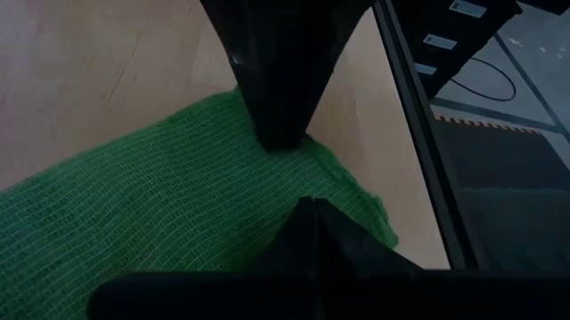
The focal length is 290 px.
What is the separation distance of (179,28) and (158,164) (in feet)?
0.26

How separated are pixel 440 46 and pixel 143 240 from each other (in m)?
0.44

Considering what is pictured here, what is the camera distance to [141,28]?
131mm

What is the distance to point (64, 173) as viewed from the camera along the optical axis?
88 millimetres

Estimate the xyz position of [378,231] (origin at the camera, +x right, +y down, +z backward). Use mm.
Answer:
(34, 26, -108)

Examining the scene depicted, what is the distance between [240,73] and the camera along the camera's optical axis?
0.10m

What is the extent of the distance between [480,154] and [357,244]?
159.8 centimetres

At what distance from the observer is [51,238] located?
0.08m

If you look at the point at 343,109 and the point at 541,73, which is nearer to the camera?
the point at 343,109

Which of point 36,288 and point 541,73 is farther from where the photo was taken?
point 541,73

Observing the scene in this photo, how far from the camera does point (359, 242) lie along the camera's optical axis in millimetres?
70

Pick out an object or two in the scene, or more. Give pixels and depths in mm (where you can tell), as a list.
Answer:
- black frame rail (426, 168)
- wedge (280, 143): 115 mm

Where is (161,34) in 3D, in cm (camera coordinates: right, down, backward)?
(-5.8, -6.0, -13.3)

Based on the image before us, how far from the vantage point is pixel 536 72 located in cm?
211.7

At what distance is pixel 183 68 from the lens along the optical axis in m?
0.13

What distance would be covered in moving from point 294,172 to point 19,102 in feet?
0.32

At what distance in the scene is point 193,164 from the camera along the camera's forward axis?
4.06 inches

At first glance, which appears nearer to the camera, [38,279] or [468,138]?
[38,279]
